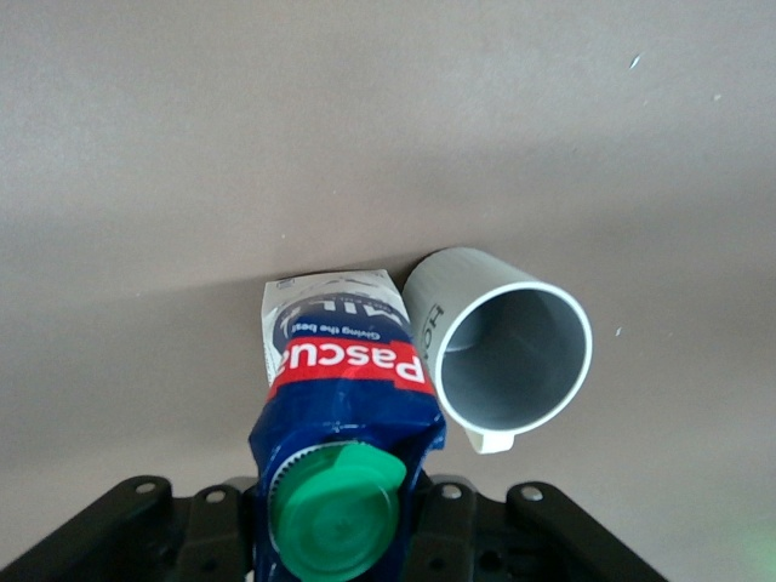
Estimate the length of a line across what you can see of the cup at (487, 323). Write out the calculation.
Physical size ≈ 12.0 cm
Endpoints: (436, 252), (554, 415)
Apparent size = √((554 − 436)² + (415 − 252)²) = 201 px
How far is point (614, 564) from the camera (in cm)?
8.7
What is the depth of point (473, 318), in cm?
32.3
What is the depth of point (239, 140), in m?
0.27
